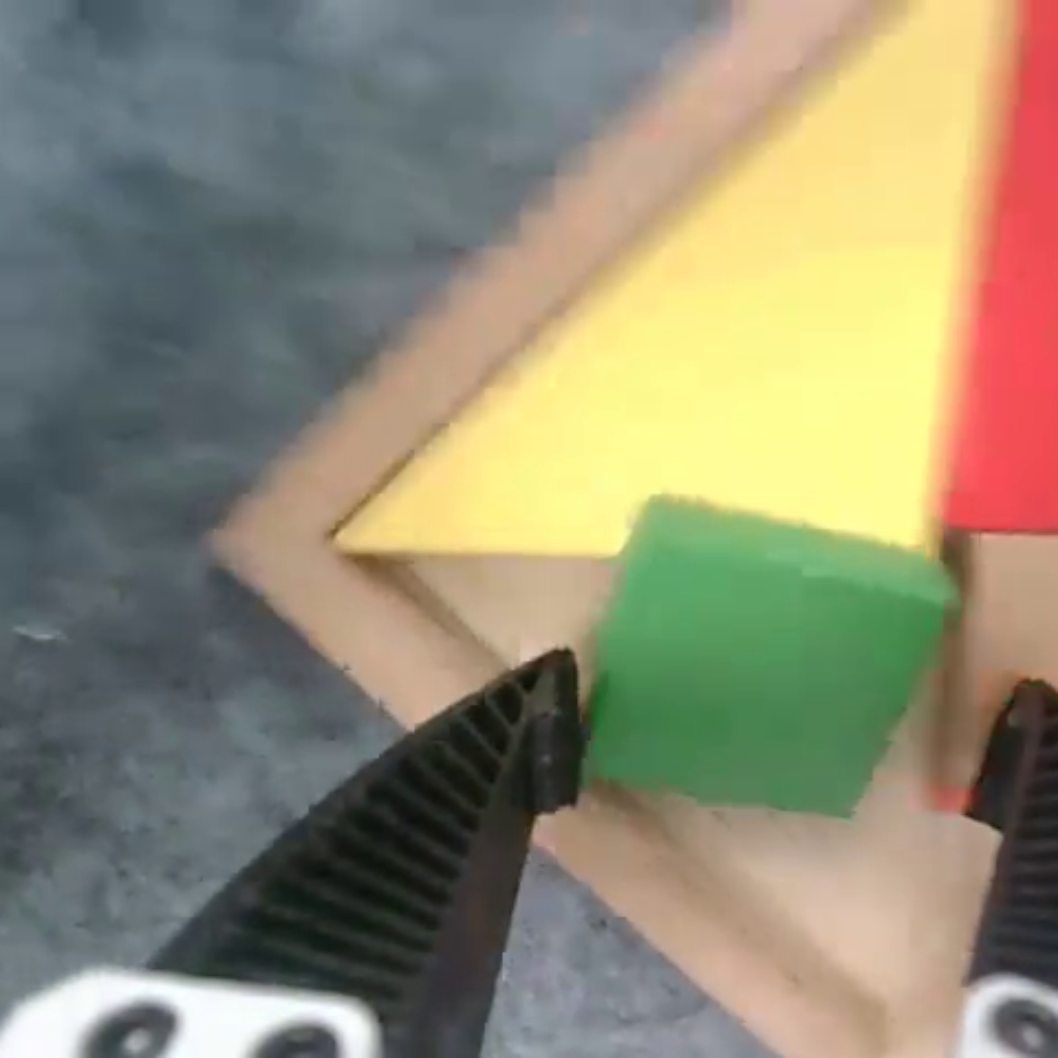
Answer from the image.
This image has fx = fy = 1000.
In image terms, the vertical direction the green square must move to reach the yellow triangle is up.
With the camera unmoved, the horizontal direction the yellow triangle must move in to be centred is left.
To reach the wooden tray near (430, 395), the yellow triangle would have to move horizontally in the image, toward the left.
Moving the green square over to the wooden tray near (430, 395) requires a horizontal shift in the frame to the left.
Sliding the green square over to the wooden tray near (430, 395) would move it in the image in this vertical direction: up.
